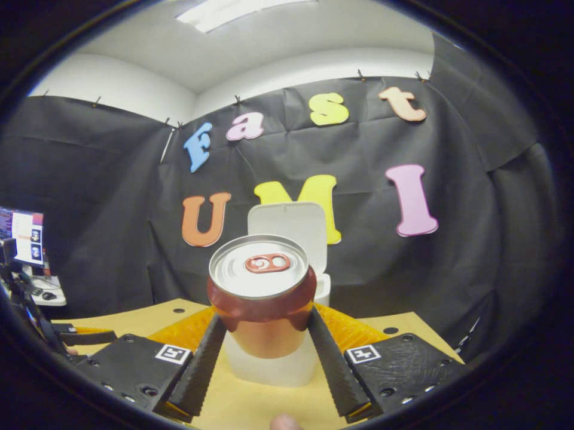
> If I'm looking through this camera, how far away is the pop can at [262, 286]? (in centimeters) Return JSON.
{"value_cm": 8.8}
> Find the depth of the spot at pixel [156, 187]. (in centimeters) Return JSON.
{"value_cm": 100.2}
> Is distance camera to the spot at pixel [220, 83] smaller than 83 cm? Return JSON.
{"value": false}
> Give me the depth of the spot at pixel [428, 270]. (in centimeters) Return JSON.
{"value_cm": 53.3}
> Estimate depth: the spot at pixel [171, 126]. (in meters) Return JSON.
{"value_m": 1.158}
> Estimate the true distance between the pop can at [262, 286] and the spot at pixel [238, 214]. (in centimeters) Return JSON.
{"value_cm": 77.8}
